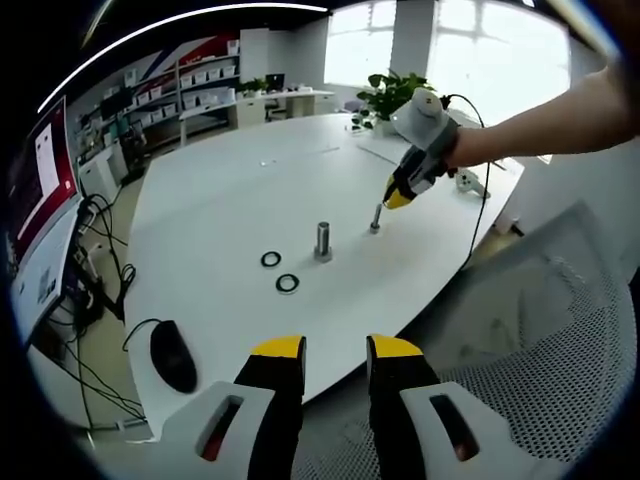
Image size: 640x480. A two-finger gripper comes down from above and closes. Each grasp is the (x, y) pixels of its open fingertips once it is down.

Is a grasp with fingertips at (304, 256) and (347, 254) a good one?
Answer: No

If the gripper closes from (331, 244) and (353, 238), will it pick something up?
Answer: No

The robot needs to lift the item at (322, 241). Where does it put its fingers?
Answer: [[307, 232], [342, 246]]

